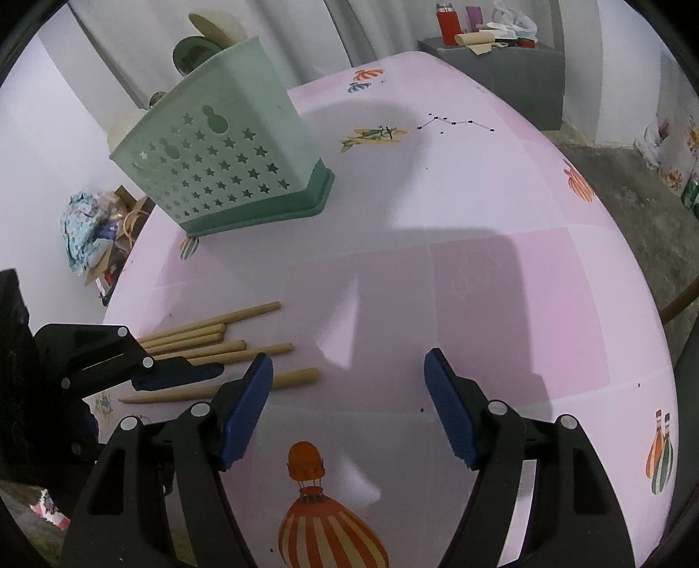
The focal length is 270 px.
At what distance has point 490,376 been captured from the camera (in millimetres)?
113

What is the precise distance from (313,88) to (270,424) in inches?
22.66

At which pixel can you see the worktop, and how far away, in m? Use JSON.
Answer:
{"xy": [481, 210], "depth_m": 0.162}

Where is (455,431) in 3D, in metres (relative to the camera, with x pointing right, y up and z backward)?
(0.035, -0.046, -0.075)

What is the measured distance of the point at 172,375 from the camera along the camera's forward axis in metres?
0.10

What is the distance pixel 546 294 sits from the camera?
0.394 ft

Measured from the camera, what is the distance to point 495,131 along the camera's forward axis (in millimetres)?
200

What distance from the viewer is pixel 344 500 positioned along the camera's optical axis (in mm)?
104

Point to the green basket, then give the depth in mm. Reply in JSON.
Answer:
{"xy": [227, 166], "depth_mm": 182}

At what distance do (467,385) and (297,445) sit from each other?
0.10 meters

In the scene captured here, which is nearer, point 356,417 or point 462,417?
point 462,417

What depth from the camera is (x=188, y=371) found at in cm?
12.1

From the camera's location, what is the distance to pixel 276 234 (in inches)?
8.67

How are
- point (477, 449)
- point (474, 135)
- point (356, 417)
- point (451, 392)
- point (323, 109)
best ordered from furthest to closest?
point (323, 109)
point (474, 135)
point (356, 417)
point (451, 392)
point (477, 449)

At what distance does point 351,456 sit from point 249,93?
213 mm

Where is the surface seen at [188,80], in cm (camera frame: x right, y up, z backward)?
(-10.2, 13.3, -11.2)

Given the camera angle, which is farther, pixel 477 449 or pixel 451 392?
pixel 451 392

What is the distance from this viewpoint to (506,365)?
4.42 inches

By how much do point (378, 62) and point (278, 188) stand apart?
0.50 m
